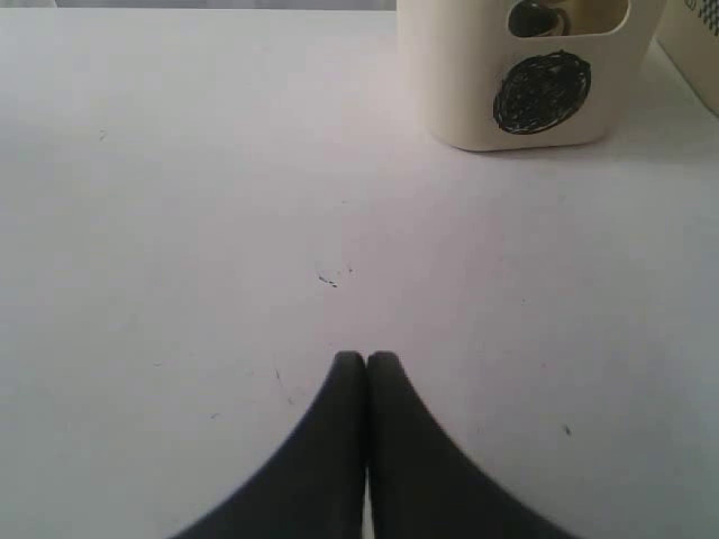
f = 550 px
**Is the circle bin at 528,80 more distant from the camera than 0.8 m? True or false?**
false

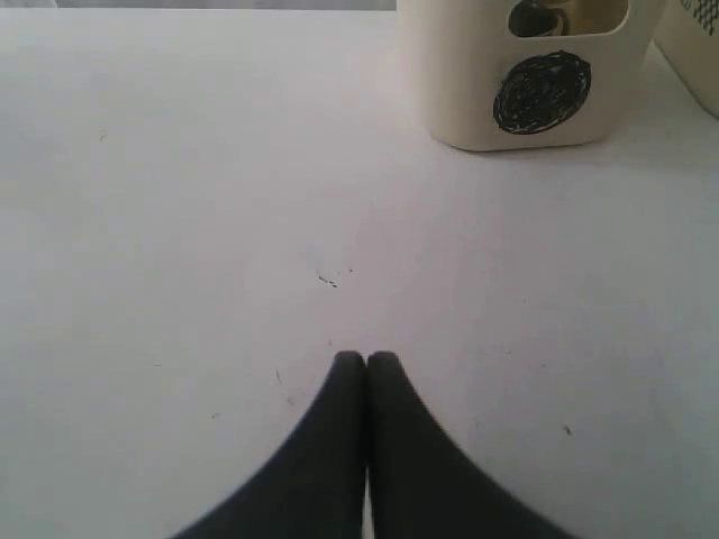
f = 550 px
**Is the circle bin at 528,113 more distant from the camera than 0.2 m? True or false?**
true

